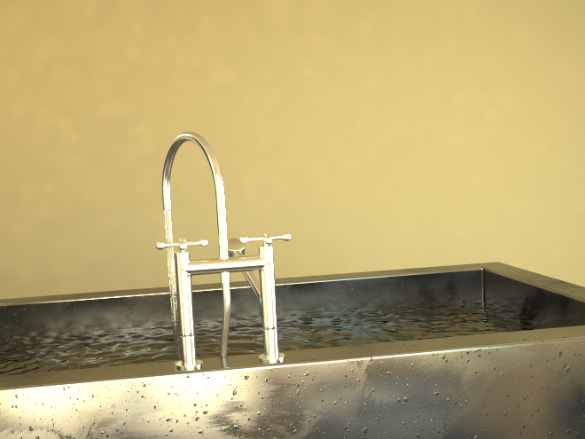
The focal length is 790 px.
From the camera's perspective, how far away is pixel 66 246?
470 centimetres

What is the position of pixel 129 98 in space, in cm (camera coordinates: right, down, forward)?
(-97, -72, 470)

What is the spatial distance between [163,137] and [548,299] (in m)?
3.06

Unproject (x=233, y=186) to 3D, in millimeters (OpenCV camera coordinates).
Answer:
(-364, -201, 4841)

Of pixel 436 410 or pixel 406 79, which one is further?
pixel 406 79

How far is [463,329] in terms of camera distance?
223 cm

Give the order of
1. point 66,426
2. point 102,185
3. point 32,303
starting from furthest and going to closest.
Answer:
point 102,185, point 32,303, point 66,426

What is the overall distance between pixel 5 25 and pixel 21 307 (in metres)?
2.73

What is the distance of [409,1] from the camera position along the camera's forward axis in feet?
16.2

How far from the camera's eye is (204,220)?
15.8 ft

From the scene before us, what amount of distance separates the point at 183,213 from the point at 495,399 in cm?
341

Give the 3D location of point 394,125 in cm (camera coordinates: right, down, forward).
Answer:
(64, -59, 498)

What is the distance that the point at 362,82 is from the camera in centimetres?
492

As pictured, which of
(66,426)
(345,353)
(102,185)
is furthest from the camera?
(102,185)

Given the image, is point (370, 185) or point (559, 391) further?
point (370, 185)

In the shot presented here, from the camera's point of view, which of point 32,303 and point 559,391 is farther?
point 32,303

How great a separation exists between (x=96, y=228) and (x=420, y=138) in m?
2.09

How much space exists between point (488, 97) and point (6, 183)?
9.93ft

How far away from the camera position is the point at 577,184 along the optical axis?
5.20 m

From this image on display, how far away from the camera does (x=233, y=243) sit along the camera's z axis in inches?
67.5

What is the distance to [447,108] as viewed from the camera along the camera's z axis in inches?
198

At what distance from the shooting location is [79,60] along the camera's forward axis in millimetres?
4639

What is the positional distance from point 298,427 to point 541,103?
4091 mm
